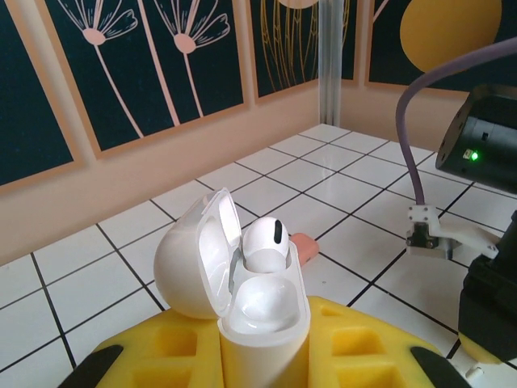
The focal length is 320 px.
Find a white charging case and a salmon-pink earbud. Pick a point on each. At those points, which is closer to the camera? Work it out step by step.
White charging case: at (263, 323), depth ≈ 7.2 cm
Salmon-pink earbud: at (305, 246), depth ≈ 41.9 cm
Depths: 7.2 < 41.9
Closer to the camera: white charging case
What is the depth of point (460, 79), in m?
0.623
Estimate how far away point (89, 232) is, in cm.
52.1
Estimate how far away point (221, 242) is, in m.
0.088
